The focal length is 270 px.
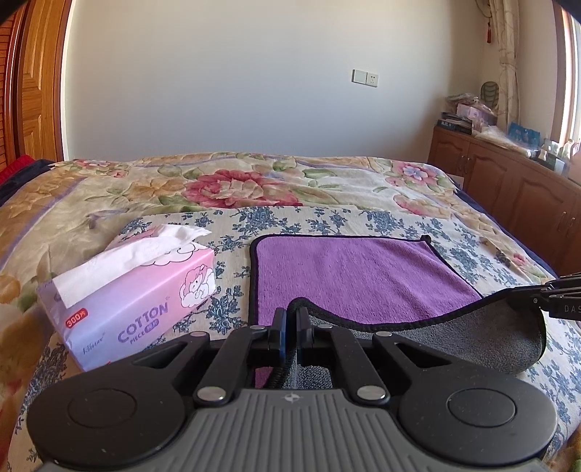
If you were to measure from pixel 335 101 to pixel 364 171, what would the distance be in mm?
884

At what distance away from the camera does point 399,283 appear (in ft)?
0.979

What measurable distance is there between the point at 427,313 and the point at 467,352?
0.077 meters

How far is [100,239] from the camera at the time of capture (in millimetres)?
360

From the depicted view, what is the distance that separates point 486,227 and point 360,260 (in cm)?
48.2

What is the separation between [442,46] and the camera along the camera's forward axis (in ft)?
3.994

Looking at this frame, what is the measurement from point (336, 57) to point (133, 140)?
1.282m

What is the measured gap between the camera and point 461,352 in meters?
0.178

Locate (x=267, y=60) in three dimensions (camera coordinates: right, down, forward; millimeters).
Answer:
(-141, -1056, 1220)

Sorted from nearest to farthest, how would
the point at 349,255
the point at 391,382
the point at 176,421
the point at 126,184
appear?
the point at 176,421, the point at 391,382, the point at 349,255, the point at 126,184

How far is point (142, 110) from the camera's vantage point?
1228 mm

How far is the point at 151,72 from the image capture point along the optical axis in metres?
1.117

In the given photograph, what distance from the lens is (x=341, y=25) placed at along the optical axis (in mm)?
1139

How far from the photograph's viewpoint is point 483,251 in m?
0.422

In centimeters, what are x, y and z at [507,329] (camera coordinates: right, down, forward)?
(19.9, 7.2, 18.4)

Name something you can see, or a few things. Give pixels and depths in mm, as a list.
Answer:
- floral quilt (236, 185): 621 mm
- wooden cabinet (508, 182): 1002 mm
- purple towel (349, 272): 314 mm
- pink tissue box (134, 291): 167 mm

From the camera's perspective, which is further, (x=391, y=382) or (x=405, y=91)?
(x=405, y=91)

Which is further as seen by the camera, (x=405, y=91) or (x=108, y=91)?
(x=405, y=91)
